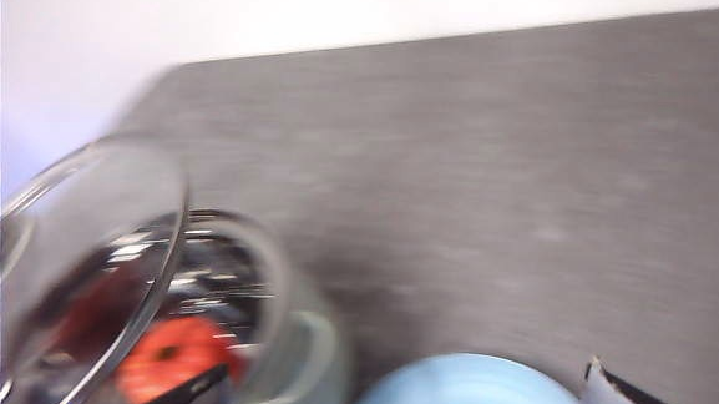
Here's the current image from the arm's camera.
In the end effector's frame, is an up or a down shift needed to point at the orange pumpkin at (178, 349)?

down

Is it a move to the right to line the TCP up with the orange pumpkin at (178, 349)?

No

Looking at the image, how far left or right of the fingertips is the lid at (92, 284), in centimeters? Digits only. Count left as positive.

+25.5

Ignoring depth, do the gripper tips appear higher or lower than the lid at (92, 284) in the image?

Lower

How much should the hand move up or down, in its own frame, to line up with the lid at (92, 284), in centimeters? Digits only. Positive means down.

+10.4

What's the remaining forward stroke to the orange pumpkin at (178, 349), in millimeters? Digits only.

248

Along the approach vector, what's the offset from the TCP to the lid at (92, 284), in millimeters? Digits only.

307

